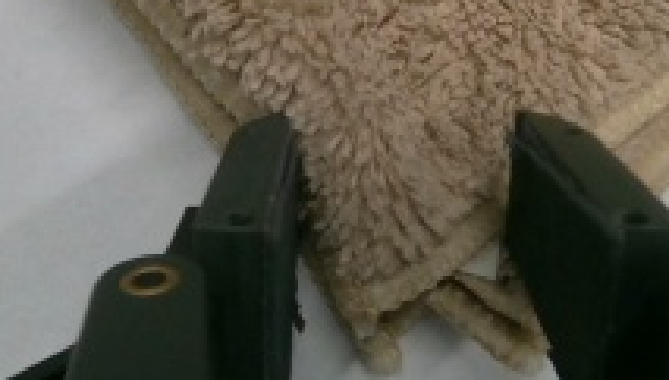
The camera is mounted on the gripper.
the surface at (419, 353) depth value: 0.107 metres
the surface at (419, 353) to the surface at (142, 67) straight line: 0.066 metres
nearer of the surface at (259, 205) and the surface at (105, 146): the surface at (259, 205)
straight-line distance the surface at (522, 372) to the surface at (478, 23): 0.055 metres
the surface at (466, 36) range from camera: 0.102 metres
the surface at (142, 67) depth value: 0.116 metres
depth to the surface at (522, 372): 0.109 metres
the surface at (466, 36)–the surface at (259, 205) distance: 0.047 metres
